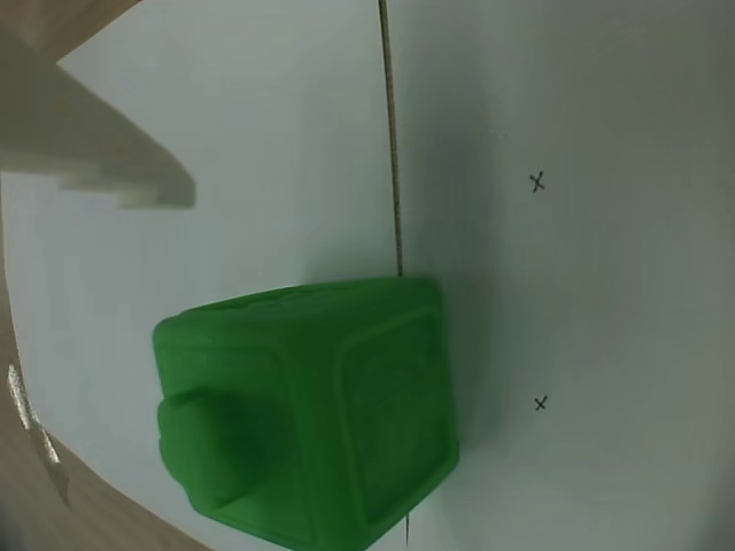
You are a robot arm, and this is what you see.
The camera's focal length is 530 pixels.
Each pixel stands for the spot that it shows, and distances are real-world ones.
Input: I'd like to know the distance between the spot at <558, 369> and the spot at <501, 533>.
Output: 5.6 centimetres
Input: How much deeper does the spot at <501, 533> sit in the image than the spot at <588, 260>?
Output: 2.0 centimetres
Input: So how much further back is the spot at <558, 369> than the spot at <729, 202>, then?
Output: 2.7 centimetres
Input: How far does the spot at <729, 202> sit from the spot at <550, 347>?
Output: 5.7 centimetres
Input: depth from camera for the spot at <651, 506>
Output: 10.8 centimetres
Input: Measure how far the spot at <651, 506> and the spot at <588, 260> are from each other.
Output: 7.1 centimetres
